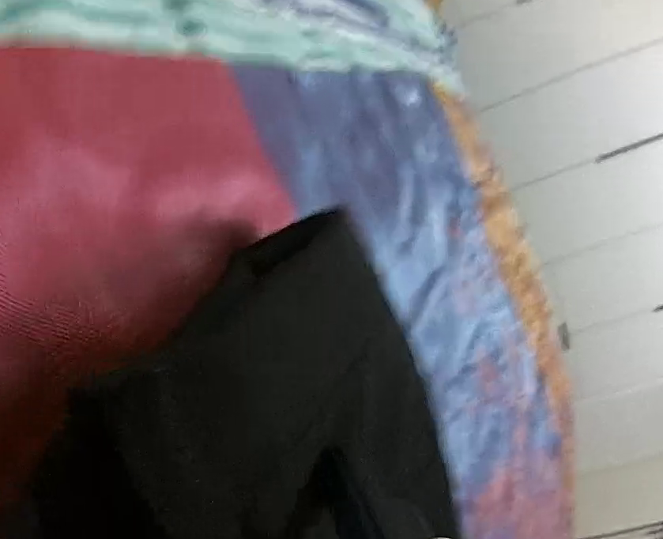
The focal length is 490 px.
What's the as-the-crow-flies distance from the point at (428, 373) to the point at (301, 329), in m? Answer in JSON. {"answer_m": 0.216}
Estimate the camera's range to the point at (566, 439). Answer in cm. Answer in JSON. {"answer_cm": 106.7}
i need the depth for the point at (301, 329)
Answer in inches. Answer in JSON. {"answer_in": 5.4}
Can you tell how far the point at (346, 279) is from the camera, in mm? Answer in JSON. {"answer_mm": 165}
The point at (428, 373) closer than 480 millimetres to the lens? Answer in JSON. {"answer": true}
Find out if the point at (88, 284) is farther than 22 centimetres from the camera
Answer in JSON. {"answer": false}
